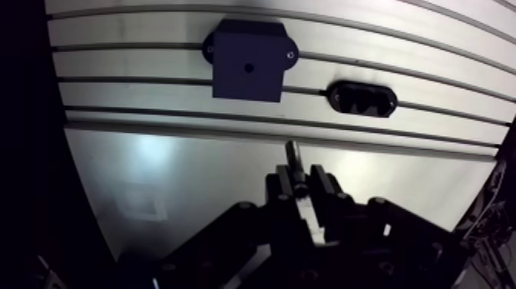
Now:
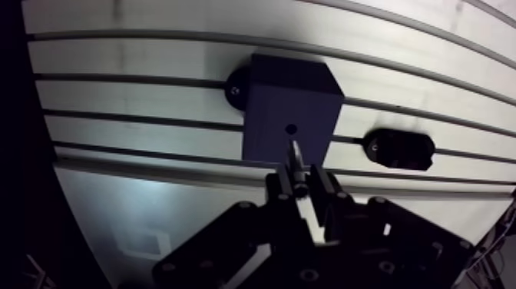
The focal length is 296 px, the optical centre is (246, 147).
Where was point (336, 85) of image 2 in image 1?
[287, 36]
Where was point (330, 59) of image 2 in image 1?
[287, 20]
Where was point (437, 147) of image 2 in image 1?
[399, 99]
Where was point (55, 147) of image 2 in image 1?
[66, 111]
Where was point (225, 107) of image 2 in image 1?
[204, 65]
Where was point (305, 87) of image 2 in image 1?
[258, 34]
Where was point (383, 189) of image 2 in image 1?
[355, 142]
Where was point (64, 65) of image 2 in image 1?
[76, 38]
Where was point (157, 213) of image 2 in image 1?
[152, 168]
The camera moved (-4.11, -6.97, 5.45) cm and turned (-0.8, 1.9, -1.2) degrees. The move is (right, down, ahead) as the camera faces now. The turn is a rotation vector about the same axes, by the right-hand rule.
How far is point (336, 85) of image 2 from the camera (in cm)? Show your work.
Match in image 1: (287, 36)
Lens distortion: too large to triangulate
Estimated depth ≈ 23.4 cm
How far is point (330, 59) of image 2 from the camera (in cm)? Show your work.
Match in image 1: (287, 20)
Lens distortion: too large to triangulate
Estimated depth ≈ 27.3 cm
